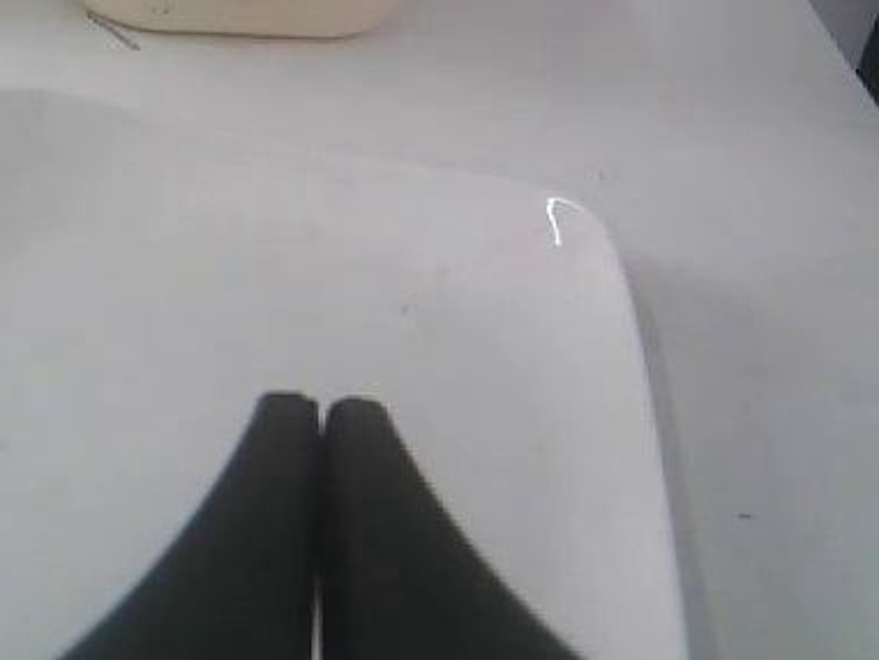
Determine the left-right offset of the big white plate at [51, 358] from the fingertips. In metres, please. Number only. Count right as positive.
Answer:
-0.08
In gripper-forward terms, how far away is the big white plate at [51, 358] from the tips? In metres, please. Number only.
Answer:
0.19
